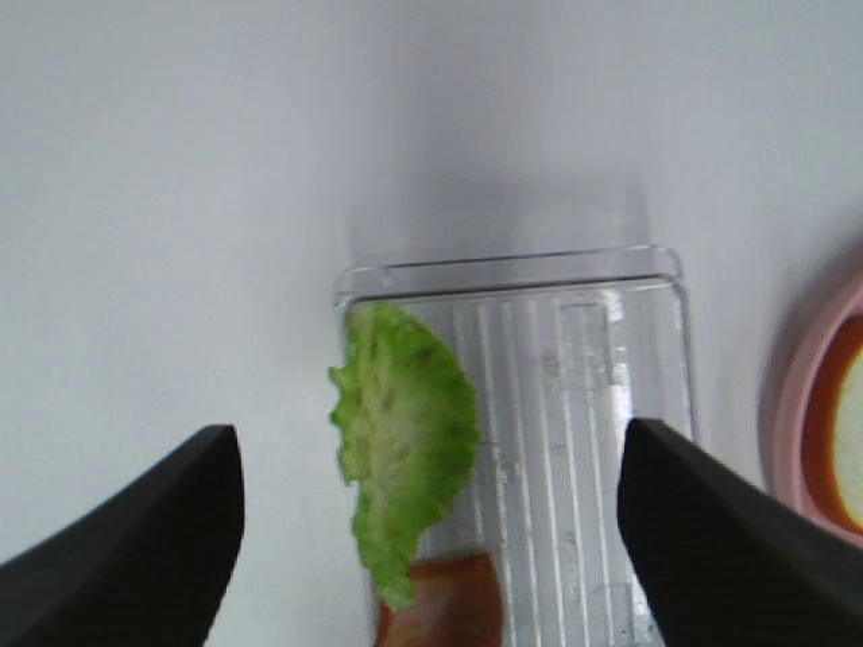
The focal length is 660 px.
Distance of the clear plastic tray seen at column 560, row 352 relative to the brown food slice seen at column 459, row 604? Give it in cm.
Around 12 cm.

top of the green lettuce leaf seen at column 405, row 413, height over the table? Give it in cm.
Its top is 7 cm up.

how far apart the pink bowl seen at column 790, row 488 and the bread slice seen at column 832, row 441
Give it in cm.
I'd say 3 cm.

